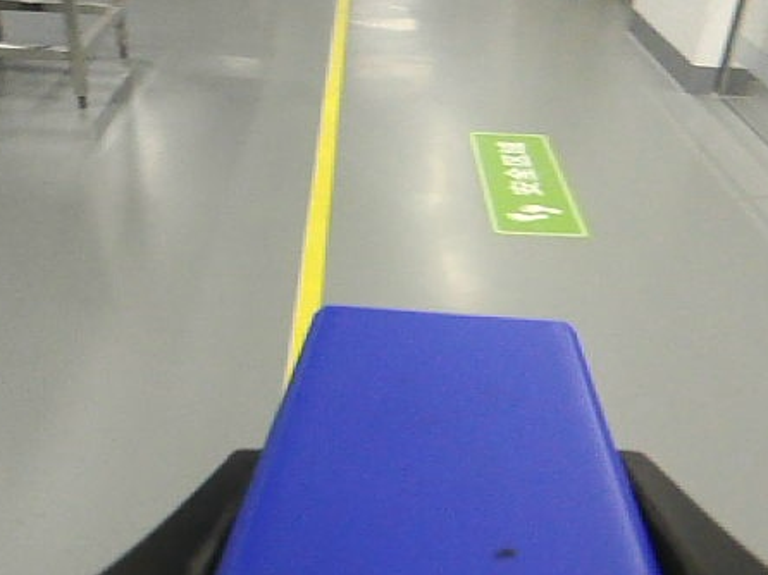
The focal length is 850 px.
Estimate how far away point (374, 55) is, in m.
3.60
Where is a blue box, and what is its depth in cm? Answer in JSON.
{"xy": [436, 574], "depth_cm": 9.0}
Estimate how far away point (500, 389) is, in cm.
12.8
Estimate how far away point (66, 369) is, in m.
1.68
